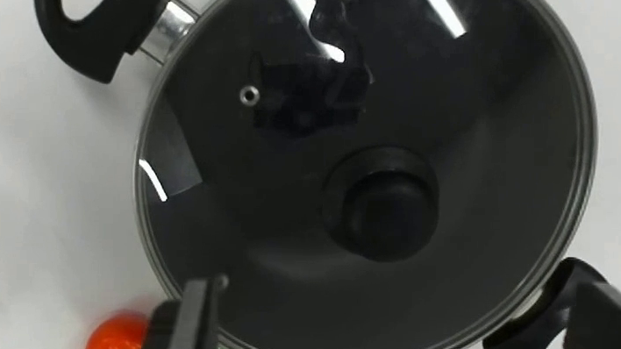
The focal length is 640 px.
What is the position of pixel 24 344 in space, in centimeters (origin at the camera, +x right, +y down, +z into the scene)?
(-21.5, 12.8, 46.4)

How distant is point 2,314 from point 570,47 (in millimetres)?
409

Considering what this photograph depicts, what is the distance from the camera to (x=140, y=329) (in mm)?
453

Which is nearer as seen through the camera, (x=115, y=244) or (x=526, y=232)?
(x=526, y=232)

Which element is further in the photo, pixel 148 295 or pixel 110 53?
pixel 148 295

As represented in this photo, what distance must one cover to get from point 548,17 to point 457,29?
0.139ft

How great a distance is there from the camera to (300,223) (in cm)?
44.6

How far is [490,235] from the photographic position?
374 mm

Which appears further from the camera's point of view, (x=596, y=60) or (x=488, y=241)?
(x=596, y=60)

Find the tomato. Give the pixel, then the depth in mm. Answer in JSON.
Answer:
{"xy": [115, 345], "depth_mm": 434}

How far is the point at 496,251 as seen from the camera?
37.3 cm

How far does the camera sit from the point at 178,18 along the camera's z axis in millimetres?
318

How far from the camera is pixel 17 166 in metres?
0.423

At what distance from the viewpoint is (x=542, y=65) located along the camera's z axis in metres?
0.341

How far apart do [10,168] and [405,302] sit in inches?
10.80

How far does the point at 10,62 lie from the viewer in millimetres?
404

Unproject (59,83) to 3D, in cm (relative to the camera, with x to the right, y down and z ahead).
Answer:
(-16.2, -5.8, 41.2)

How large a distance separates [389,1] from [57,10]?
161mm
